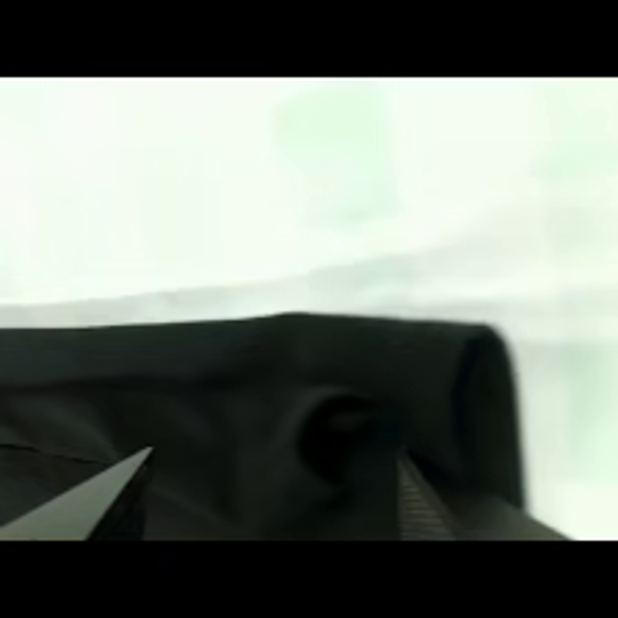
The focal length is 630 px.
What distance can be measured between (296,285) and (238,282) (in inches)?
1.15

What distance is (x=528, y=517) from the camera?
0.143m

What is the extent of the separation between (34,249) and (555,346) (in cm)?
27.5

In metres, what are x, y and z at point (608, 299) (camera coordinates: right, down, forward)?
(0.088, -0.011, 0.165)

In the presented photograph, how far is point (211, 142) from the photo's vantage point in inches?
9.27

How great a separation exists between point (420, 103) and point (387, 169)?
0.021 metres

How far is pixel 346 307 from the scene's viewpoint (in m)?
0.220

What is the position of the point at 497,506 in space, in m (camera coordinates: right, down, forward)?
(0.054, 0.038, 0.149)

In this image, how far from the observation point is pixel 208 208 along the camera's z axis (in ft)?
0.814

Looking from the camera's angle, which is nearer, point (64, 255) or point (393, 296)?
point (393, 296)

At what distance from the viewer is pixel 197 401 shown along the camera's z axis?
10.18 inches

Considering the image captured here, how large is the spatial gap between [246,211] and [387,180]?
0.061 metres

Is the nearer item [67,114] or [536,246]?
[536,246]

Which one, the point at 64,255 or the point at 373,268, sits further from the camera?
the point at 64,255

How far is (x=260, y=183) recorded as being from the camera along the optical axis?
22.7 cm

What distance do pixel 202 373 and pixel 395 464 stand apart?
84 millimetres

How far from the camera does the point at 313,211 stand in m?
0.216

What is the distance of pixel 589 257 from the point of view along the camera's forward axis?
0.164 metres

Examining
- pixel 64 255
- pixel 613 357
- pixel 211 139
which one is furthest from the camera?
pixel 64 255

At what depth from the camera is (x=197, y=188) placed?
0.249 meters

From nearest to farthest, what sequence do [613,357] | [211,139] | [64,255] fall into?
[613,357] → [211,139] → [64,255]

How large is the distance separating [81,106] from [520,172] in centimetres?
19.3

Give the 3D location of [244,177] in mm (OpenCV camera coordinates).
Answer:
(-9, -60, 231)
